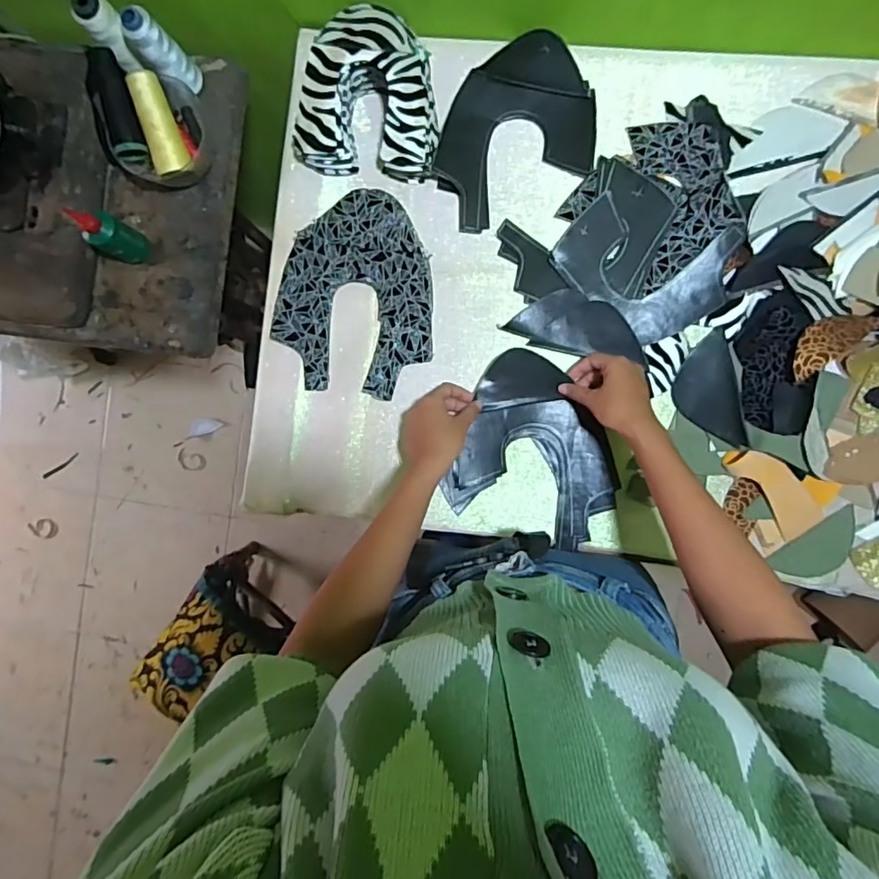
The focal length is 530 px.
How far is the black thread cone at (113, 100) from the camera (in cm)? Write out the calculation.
Opposite edges: (92, 47), (133, 165)
Physical size ≈ 15.0 cm
Size in the image = √((133 − 92)² + (165 − 47)²) = 125 px
Distance from the camera = focal length × physical size ÷ size in the image = 530 × 15.0 ÷ 125 = 63.6 cm
